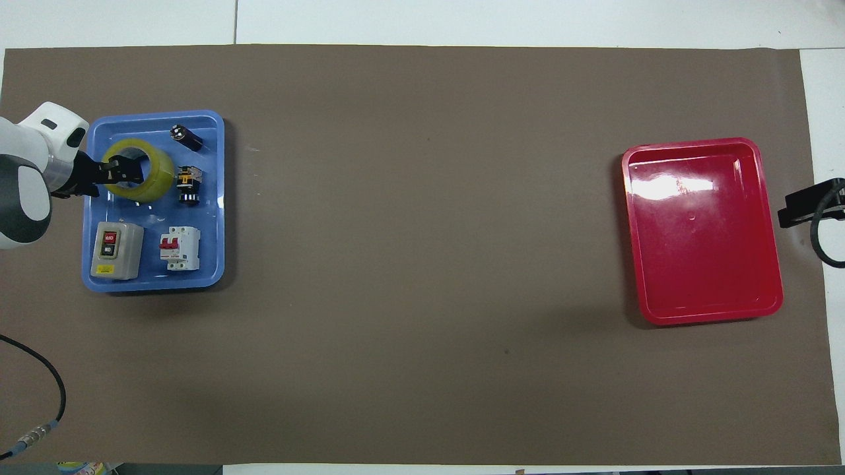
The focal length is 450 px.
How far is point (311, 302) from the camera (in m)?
0.845
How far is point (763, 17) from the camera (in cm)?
90.8
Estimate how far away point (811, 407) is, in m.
0.819
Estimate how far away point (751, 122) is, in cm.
87.9
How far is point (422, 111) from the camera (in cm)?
88.3
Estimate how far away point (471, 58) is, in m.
0.891
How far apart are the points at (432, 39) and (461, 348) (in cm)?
60.5
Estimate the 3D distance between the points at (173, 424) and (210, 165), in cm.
47.8
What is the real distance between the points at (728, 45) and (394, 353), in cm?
89.2
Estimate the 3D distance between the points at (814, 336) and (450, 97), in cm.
81.4
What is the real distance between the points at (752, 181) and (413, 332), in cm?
69.3
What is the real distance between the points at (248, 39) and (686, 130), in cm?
88.0
